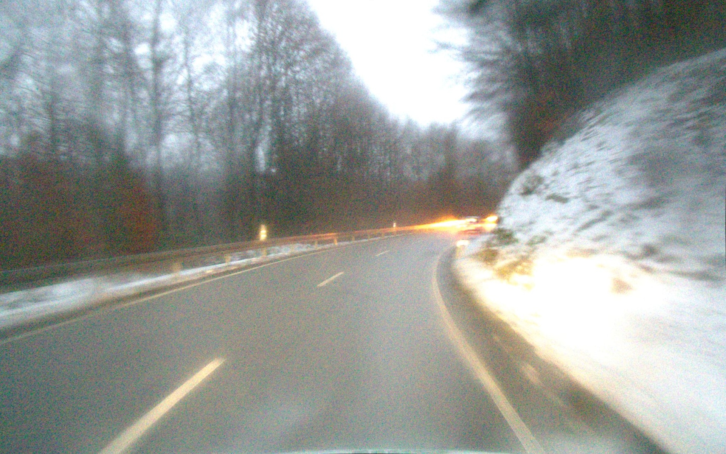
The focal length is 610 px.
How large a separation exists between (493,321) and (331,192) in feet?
130

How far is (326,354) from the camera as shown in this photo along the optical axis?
7.19 m

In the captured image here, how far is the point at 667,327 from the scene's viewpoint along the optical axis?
7622mm

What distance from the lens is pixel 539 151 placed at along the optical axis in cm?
1913

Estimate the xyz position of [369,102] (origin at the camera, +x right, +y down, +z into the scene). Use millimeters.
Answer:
(26, -7502, 39906)

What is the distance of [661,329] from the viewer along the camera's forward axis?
25.1 feet

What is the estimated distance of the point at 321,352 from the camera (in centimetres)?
740

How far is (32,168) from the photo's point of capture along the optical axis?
17493 millimetres

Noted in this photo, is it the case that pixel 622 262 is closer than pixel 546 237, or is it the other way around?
pixel 622 262

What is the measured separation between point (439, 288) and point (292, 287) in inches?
135

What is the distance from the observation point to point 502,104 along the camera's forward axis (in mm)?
26689

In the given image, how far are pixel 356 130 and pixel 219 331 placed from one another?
35925 mm

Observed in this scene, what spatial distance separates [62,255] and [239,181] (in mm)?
16130

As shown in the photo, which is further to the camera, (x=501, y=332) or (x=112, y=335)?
(x=501, y=332)

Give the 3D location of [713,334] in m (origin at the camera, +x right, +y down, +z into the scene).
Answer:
(3.94, 1.21, 6.98)

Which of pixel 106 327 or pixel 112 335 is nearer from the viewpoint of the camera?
pixel 112 335

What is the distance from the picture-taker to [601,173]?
12026mm

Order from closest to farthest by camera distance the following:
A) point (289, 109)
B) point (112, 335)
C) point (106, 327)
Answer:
point (112, 335)
point (106, 327)
point (289, 109)

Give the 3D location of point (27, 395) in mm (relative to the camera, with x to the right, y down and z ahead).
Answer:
(-2973, 1426, 5319)

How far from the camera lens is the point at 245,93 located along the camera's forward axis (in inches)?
1241

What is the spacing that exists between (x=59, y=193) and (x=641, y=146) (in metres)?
15.5

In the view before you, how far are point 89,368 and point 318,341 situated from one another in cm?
281

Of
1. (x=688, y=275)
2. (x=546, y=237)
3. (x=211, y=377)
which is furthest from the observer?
(x=546, y=237)
